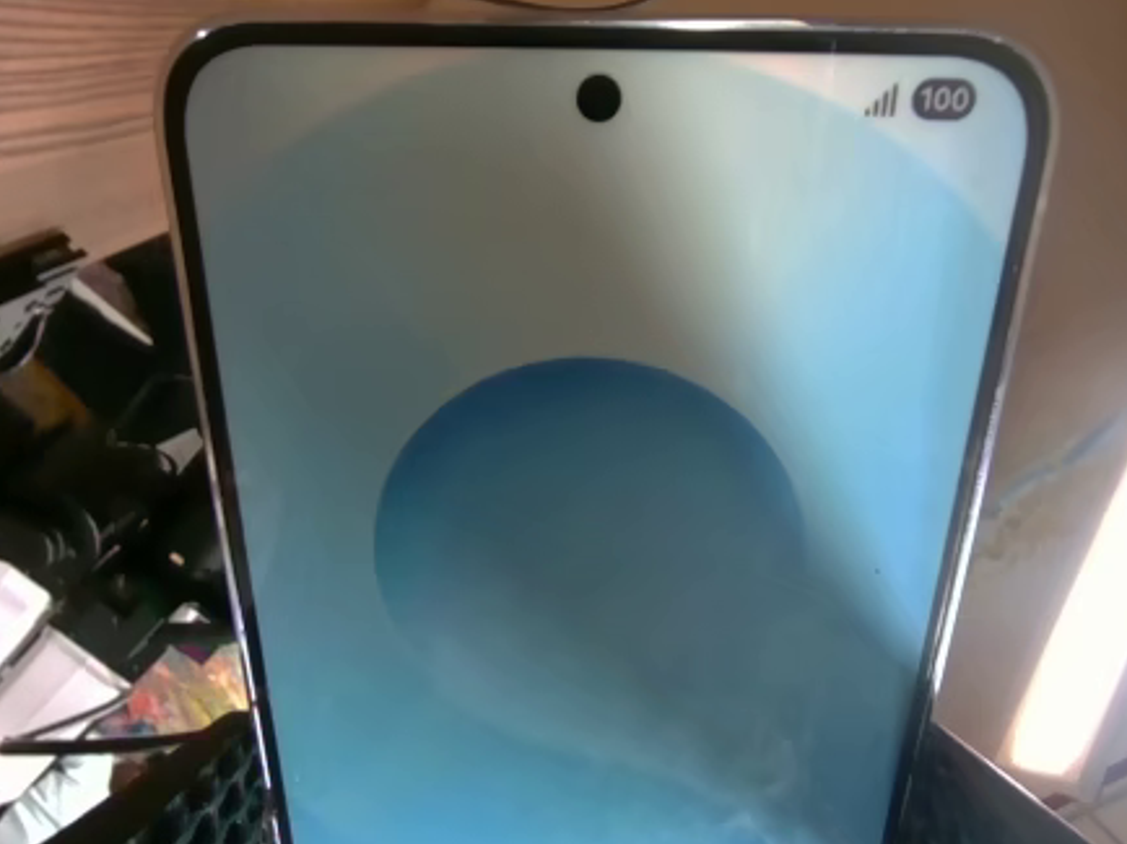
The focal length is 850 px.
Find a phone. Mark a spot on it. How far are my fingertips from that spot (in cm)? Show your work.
Where the fingertips would meet: at (577, 761), depth ~ 9.5 cm
Phone: at (603, 260), depth ~ 6.9 cm
Ahead = object depth - fingertip depth = 6.9 - 9.5 = -2.6 cm
Right of the fingertips ~ 0.2 cm
Down from the fingertips ~ -5.0 cm
Distance = sqrt(ahead**2 + right**2 + down**2) = sqrt((-2.6)**2 + 0.2**2 + (-5.0)**2) = 5.6 cm
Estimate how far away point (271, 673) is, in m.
0.085
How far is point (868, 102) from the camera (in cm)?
6.4
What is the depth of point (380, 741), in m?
0.087
